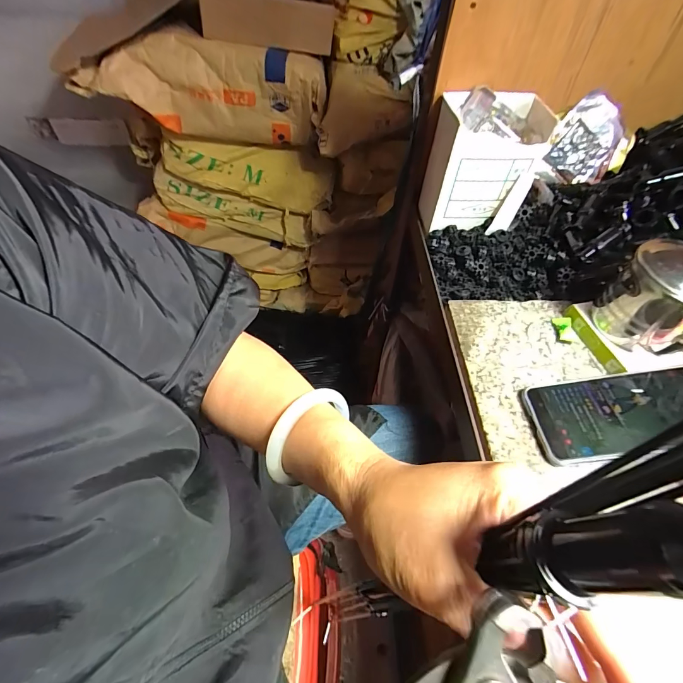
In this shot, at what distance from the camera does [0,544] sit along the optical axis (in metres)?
0.138

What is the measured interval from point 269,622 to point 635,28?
27.88 inches

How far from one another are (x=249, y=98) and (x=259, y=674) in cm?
93.9

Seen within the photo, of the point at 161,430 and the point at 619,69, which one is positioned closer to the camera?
the point at 161,430

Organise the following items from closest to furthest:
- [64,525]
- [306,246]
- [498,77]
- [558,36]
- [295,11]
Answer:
[64,525], [558,36], [498,77], [295,11], [306,246]

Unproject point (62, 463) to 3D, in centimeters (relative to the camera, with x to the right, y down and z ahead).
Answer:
(-12.5, 5.4, 16.2)

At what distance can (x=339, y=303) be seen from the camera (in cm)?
131.3

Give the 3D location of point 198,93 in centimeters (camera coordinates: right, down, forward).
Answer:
(-32.2, -56.0, 81.3)

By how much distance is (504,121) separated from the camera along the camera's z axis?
45.7 cm

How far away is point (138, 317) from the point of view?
0.217 m

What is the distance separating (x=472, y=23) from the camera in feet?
1.301

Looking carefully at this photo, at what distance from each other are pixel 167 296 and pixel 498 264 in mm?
408

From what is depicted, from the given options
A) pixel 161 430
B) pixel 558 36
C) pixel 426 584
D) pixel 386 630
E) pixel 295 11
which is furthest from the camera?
pixel 386 630

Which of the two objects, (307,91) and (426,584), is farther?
(307,91)

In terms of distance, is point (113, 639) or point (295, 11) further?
point (295, 11)

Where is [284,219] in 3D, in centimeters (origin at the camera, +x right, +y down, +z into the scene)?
(-17.1, -36.3, 107.7)

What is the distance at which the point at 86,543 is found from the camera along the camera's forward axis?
16.4 cm

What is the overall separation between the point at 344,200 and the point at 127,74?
0.575 m

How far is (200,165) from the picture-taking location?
94.7cm

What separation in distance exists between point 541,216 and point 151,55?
0.863m

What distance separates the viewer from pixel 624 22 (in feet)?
1.324

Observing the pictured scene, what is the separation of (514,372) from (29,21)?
181.5 cm

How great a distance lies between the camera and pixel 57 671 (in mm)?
137
